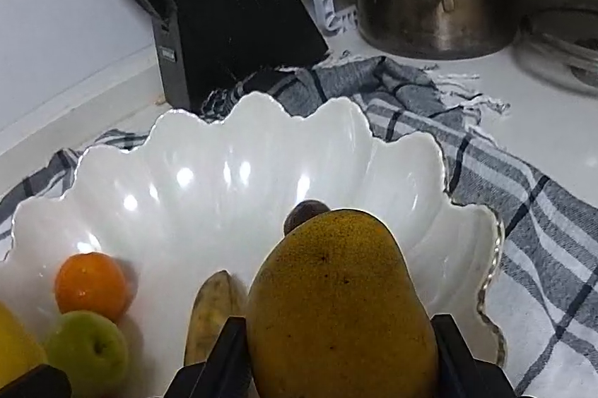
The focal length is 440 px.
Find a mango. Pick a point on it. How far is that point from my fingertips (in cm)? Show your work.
Where the fingertips would meet: pixel (341, 330), depth: about 12.9 cm
Mango: pixel (337, 322), depth: about 9.8 cm
Ahead = object depth - fingertip depth = 9.8 - 12.9 = -3.1 cm
Right of the fingertips: about -0.1 cm
Down from the fingertips: about -1.1 cm
Straight-line distance = sqrt(ahead^2 + right^2 + down^2) = sqrt((-3.1)^2 + (-0.1)^2 + (-1.1)^2) = 3.3 cm
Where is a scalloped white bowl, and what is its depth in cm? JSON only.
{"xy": [199, 201], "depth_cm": 27.8}
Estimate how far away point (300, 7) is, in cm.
41.2
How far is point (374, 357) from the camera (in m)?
0.09
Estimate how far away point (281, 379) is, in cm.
9.4
